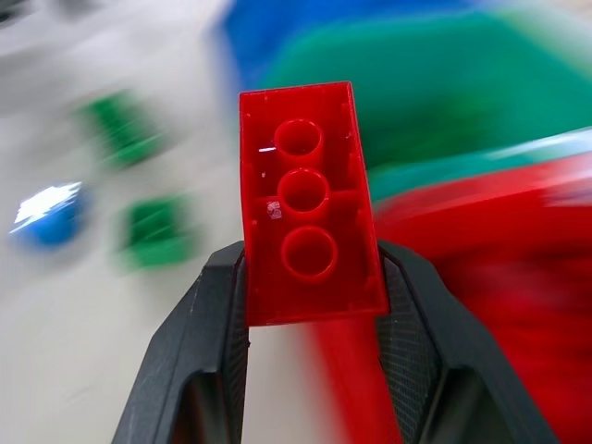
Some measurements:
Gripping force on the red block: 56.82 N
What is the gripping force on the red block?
The gripping force on the red block is 56.82 N.
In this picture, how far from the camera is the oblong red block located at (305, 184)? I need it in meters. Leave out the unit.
0.090
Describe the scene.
A black gripper holds a red plastic building block, with its hollow underside and three round tubes facing the camera. Blurred behind it are green and red bins on the right, with something blue near the top. A few small green and blue pieces lie on a pale surface to the left.
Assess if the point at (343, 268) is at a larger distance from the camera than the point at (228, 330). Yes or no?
Yes.
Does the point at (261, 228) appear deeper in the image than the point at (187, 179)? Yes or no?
No.
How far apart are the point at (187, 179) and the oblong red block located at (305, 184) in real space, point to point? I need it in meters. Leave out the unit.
0.168
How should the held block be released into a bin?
Lower it, then open the fingers gently.
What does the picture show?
A black two-fingered gripper holds a red toy building block above a pale surface with small pieces and colorful bins.
